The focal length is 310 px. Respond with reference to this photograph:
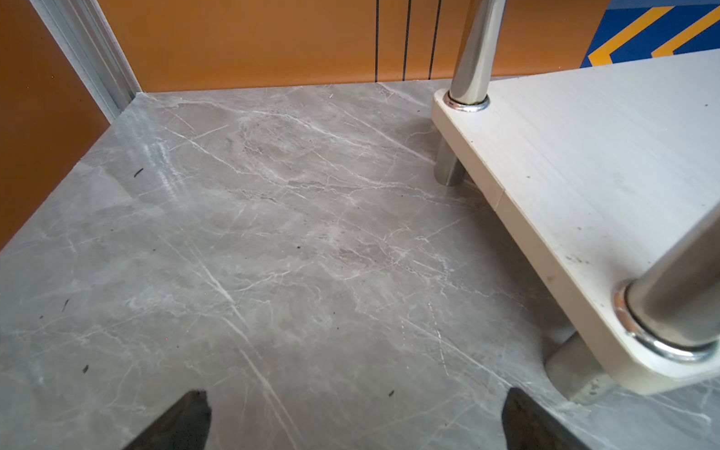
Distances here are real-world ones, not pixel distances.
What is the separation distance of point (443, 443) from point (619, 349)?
0.084 meters

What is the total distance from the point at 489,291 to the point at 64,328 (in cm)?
26.6

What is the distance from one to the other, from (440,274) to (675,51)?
1.597 feet

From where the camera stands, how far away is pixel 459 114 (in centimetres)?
20.9

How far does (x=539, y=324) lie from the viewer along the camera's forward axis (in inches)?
7.11

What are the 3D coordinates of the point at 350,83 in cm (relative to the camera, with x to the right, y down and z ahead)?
(-1.2, -16.6, 38.7)

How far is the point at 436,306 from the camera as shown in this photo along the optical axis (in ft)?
0.620

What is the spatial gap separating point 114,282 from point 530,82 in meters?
0.327

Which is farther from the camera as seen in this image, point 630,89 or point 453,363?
point 630,89

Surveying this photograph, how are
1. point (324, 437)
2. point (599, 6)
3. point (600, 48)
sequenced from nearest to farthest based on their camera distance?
1. point (324, 437)
2. point (599, 6)
3. point (600, 48)

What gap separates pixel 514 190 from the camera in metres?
0.159

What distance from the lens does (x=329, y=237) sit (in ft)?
0.745

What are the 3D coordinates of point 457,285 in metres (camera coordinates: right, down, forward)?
(0.062, 0.037, 0.198)

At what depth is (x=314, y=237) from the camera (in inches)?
8.96

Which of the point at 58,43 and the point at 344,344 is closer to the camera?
the point at 344,344

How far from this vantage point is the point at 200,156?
0.297 metres

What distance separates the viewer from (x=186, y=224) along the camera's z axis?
0.783 ft

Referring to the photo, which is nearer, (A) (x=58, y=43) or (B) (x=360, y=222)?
(B) (x=360, y=222)

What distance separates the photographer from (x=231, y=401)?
0.157m

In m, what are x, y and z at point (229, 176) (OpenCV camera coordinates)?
(-0.118, -0.041, 0.276)

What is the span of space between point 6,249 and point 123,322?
0.134 metres

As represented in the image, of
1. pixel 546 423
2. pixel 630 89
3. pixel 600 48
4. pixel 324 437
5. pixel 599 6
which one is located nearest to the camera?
pixel 546 423

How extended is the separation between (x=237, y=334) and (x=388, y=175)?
16.8 centimetres
